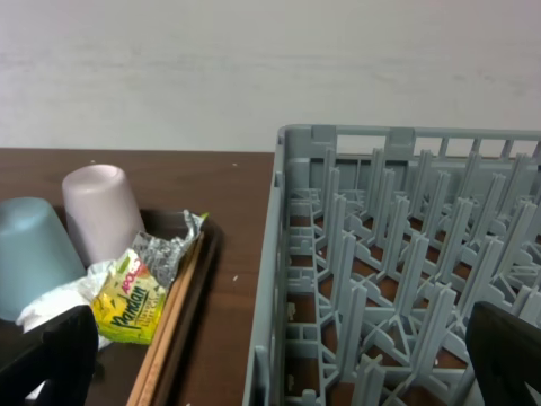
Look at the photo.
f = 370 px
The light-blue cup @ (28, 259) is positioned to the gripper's left.
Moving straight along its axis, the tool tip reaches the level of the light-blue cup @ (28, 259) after one hundred sixty-two millimetres.
